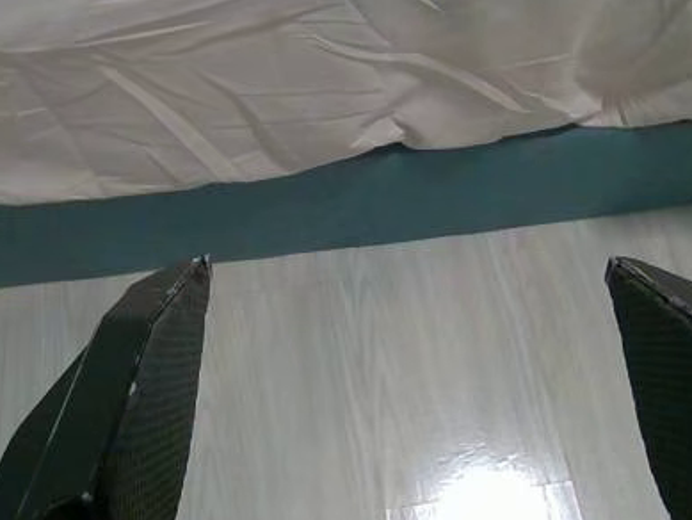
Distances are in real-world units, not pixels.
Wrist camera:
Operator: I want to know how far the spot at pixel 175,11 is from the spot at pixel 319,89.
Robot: around 4.9in
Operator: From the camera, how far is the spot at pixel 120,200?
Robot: around 26.1in
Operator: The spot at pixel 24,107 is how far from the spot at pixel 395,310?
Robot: around 17.3in
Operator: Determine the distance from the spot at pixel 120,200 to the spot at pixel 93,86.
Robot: around 6.5in
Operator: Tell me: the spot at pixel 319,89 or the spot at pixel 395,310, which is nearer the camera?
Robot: the spot at pixel 319,89
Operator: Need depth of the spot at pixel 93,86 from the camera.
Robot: around 20.2in
